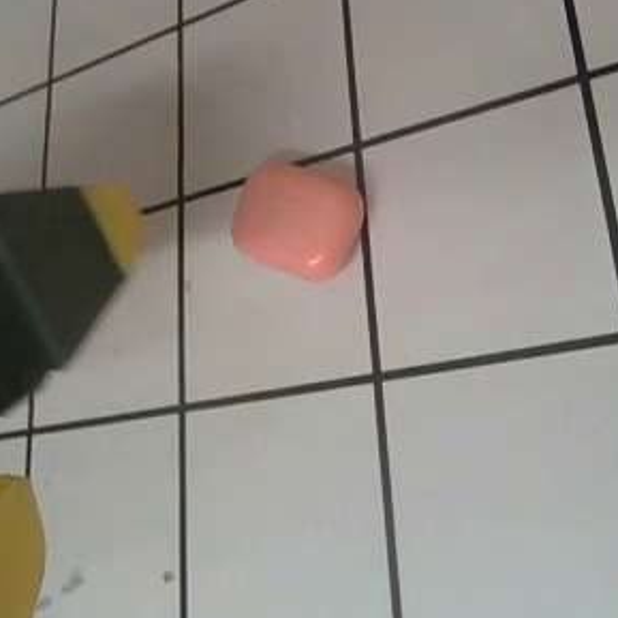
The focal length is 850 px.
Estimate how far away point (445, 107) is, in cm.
35.2
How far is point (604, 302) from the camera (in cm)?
29.6
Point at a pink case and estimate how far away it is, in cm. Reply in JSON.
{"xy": [296, 217], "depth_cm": 35.1}
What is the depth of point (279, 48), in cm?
40.9
